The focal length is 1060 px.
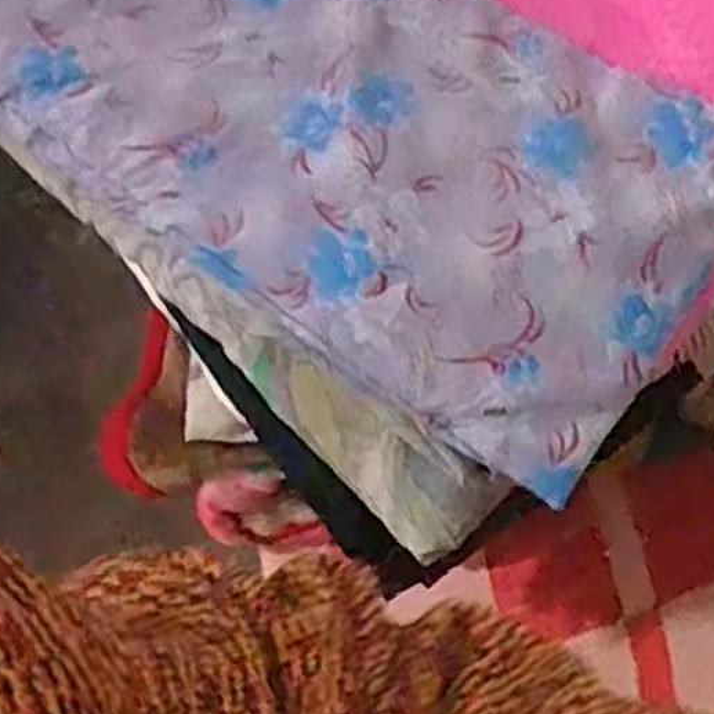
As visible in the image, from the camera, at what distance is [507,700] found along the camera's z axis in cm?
27.9

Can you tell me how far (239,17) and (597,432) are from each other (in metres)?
0.313

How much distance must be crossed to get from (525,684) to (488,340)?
249 millimetres

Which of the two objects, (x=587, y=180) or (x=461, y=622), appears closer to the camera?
(x=461, y=622)

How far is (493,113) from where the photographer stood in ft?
1.815

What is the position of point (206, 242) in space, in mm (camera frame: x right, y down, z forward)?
(-76, -59, 569)

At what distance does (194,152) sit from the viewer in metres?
0.562

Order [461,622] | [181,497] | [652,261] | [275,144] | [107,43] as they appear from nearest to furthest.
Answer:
1. [461,622]
2. [652,261]
3. [275,144]
4. [107,43]
5. [181,497]

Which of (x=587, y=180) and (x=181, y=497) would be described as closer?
(x=587, y=180)

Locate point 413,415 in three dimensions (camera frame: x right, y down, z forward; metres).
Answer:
(0.029, 0.029, 0.524)

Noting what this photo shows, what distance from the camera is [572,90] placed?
1.772 feet

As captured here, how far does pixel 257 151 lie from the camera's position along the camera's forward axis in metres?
0.553

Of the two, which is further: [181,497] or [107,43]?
[181,497]

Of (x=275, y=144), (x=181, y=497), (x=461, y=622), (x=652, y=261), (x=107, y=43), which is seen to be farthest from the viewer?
(x=181, y=497)

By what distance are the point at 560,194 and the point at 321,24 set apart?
17.8 centimetres

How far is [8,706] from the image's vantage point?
17.8cm

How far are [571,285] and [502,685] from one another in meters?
0.266

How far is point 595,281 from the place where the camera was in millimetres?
505

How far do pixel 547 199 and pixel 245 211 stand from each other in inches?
5.98

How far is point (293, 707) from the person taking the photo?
25.4 centimetres

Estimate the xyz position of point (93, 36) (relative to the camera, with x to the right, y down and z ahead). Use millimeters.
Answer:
(-143, -178, 624)

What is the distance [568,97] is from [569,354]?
5.44 inches

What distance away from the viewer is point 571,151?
0.534 m
